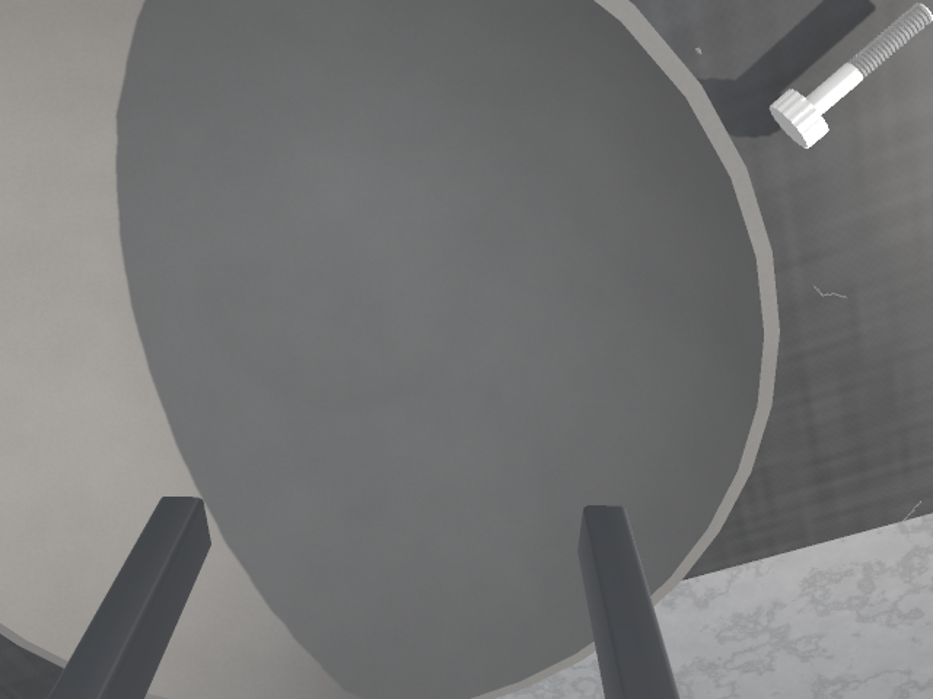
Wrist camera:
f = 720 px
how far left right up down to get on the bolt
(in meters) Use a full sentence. The end effector points straight at the bolt after shifting 0.095 m right and 0.053 m up.
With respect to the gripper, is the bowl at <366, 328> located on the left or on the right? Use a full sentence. With the gripper as reference, the bowl sits to the left.
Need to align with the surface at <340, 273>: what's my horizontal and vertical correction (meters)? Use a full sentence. Lining up the fingers on the surface at <340, 273> means moving them 0.023 m left and 0.009 m up.
